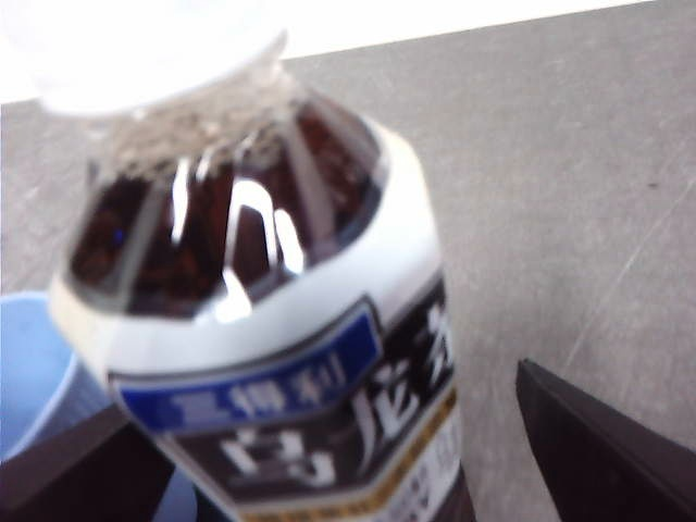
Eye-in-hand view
> Give the depth of the surface at (81, 219) relative to the camera.
About 431mm.
> Give the depth of the surface at (548, 127) relative to the camera.
About 378mm.
> Give the depth of the surface at (149, 177) relative to the camera.
About 65mm.
